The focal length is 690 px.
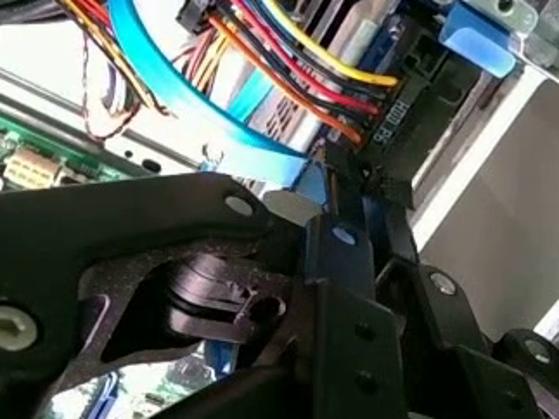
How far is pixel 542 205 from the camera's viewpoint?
0.23 m

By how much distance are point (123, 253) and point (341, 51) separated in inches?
3.71

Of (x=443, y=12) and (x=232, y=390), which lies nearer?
(x=232, y=390)

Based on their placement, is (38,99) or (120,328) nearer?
(120,328)

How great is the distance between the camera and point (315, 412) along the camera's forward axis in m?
0.07

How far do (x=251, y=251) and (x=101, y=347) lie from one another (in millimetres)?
27

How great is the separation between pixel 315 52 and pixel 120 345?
0.248ft

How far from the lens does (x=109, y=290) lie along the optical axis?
0.09 metres

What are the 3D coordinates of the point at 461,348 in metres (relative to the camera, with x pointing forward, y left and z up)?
(0.100, -0.027, -0.021)

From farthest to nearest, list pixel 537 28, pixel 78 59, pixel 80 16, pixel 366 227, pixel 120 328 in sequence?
pixel 78 59 → pixel 80 16 → pixel 537 28 → pixel 366 227 → pixel 120 328

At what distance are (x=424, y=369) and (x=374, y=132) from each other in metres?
0.07

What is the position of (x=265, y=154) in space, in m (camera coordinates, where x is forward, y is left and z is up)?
(0.162, 0.003, 0.013)

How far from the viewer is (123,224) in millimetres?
92

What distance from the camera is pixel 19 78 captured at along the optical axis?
11.74 inches

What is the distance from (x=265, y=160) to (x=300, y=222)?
4.2 centimetres

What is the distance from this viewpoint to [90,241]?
0.283ft

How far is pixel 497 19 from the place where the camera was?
0.489 feet

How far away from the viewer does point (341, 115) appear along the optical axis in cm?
16.2

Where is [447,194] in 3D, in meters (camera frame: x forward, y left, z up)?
(0.172, -0.043, 0.004)

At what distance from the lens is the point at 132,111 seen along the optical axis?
0.974 ft

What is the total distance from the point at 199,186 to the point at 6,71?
8.68 inches

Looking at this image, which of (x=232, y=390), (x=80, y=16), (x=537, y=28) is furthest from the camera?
(x=80, y=16)

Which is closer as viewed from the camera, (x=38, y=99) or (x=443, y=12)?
(x=443, y=12)
